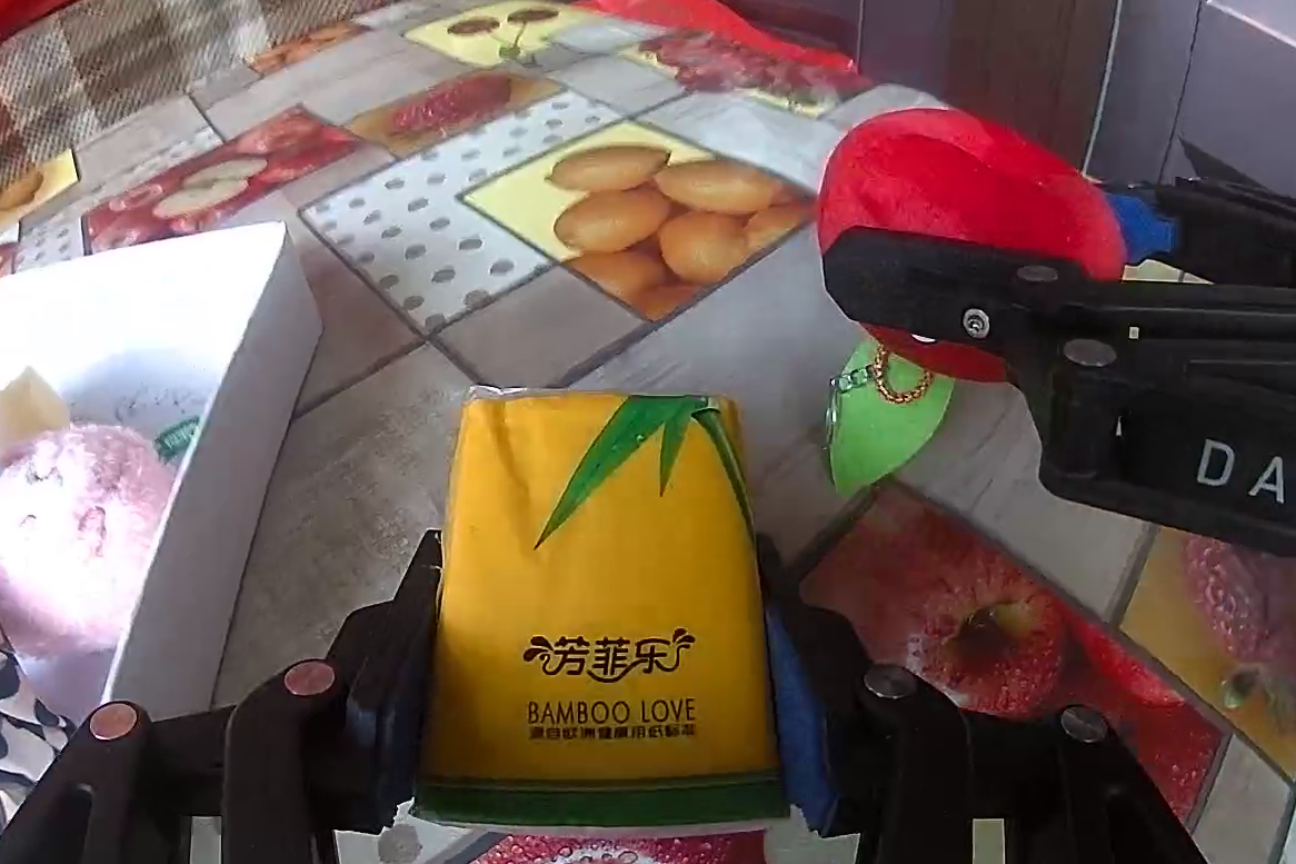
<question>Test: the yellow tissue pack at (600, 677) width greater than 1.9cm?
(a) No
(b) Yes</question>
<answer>b</answer>
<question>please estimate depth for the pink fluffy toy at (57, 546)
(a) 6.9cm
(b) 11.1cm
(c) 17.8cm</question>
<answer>b</answer>
